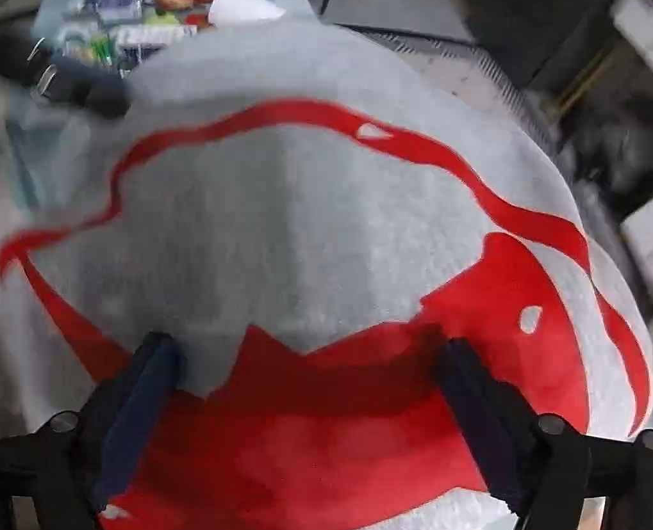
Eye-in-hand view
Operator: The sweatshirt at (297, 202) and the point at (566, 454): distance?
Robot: 9.7 centimetres
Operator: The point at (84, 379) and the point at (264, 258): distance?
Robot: 6.8 centimetres
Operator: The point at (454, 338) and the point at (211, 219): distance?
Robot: 8.1 centimetres
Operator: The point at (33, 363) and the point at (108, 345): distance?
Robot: 3.1 centimetres
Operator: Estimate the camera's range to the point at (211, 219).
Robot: 11.6 centimetres
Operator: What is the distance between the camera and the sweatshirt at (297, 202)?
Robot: 11.5 centimetres
